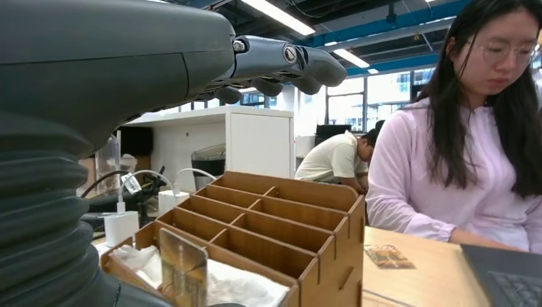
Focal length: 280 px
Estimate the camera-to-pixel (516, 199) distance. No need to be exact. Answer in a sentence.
From the viewpoint of this photo, pixel (516, 199) is 62 centimetres away.

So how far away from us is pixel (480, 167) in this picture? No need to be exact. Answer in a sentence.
Along the camera's viewing axis, pixel (480, 167) is 62 centimetres out.

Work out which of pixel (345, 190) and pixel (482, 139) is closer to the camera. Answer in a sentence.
For pixel (345, 190) versus pixel (482, 139), closer to the camera is pixel (345, 190).

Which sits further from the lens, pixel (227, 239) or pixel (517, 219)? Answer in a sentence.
Between pixel (517, 219) and pixel (227, 239), the greater distance from the camera belongs to pixel (517, 219).

